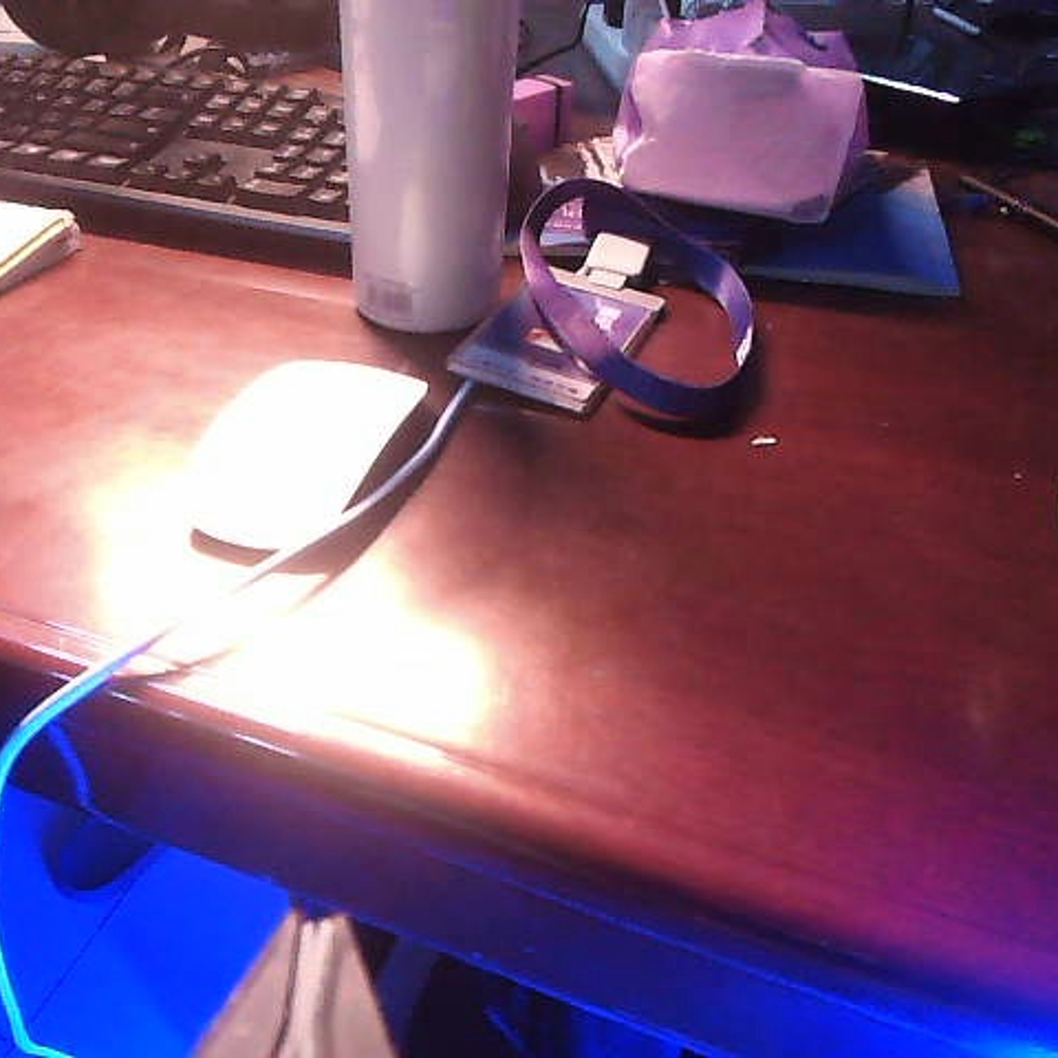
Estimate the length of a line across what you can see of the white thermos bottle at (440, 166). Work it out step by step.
True size: about 6.3 cm
Edge pixels: (349, 166), (508, 166)
Size in the image = 508 - 349 = 159 px
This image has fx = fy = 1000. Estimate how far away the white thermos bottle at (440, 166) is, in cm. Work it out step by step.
Distance from the camera = focal length * true size / size in the image = 1000 * 6.3 / 159 = 39.6 cm
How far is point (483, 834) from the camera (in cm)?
23.6
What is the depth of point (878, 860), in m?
0.22
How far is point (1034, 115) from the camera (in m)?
0.62
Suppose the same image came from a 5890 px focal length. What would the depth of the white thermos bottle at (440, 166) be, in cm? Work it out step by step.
Distance from the camera = focal length * true size / size in the image = 5890 * 6.3 / 159 = 233.4 cm
